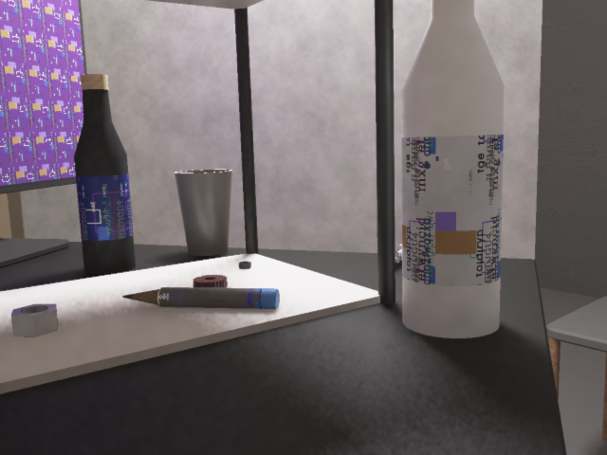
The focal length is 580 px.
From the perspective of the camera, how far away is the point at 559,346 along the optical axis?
1515mm

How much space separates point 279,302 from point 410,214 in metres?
0.14

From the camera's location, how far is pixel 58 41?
96.2 centimetres

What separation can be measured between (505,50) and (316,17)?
0.33 meters

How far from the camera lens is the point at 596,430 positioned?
6.196 ft

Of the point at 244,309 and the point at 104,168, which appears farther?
the point at 104,168

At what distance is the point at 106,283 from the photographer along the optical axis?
612 millimetres

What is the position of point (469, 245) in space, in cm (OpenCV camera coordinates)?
(12.1, 1.3, 42.7)

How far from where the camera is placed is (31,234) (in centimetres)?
134.2

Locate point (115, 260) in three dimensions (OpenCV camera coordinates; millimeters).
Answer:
(-222, 39, 690)

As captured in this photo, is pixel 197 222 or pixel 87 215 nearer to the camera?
pixel 87 215

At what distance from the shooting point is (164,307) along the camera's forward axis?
519 millimetres

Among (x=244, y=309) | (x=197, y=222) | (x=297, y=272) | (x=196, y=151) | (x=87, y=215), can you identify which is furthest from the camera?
(x=196, y=151)

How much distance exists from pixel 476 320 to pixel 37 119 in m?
0.76

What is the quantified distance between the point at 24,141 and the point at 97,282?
1.263 feet

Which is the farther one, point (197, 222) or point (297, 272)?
point (197, 222)

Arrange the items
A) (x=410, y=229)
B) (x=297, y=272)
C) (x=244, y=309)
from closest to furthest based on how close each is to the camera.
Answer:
(x=410, y=229) < (x=244, y=309) < (x=297, y=272)

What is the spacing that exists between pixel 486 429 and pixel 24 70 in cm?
85.2

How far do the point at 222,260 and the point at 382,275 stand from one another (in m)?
0.25

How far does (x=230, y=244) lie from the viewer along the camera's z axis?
1172 mm

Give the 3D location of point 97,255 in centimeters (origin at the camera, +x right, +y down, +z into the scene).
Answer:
(-24.2, 3.3, 68.5)

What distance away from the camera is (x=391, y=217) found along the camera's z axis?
521 mm

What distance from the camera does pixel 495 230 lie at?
0.44 meters
